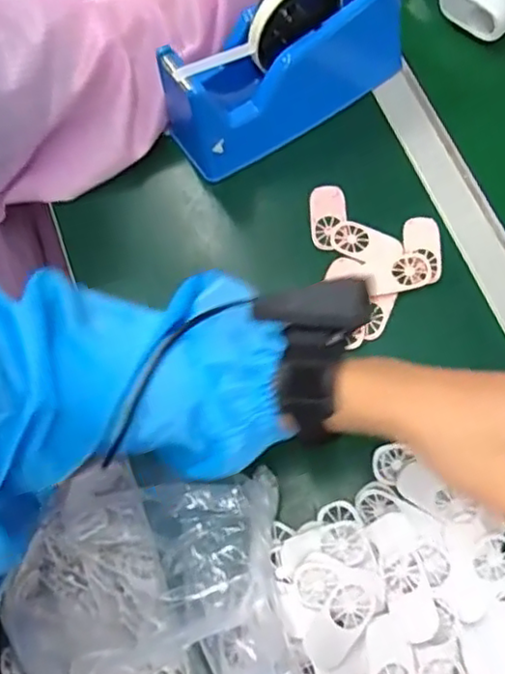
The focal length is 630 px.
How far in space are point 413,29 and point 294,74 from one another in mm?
248

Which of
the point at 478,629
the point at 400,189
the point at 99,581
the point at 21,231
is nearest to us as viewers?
the point at 478,629

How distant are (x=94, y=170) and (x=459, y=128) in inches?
14.01

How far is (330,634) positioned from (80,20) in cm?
47.9

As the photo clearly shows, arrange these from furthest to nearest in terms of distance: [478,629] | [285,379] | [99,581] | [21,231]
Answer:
[21,231], [99,581], [478,629], [285,379]

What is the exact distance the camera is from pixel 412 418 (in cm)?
32.4

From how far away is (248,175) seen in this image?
0.543 metres

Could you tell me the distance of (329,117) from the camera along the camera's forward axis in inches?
21.67

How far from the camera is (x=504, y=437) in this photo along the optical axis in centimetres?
30.8

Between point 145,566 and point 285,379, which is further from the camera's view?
point 145,566

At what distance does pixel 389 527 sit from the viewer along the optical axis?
1.337 ft

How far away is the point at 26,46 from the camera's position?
0.489 metres

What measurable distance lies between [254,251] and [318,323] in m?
0.189

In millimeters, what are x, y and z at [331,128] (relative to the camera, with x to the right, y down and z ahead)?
(71, -182, 551)

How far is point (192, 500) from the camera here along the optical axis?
40.9 cm

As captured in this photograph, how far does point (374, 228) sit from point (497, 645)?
0.313m

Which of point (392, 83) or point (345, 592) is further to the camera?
point (392, 83)

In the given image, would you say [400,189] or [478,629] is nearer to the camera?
[478,629]

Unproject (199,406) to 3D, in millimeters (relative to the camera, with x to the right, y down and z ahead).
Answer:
(-29, 39, 358)

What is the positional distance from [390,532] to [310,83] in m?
0.351

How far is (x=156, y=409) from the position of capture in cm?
36.6

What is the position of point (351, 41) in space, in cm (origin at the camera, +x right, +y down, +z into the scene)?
(8.0, -23.5, 49.9)

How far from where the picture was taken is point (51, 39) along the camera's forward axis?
1.623 ft
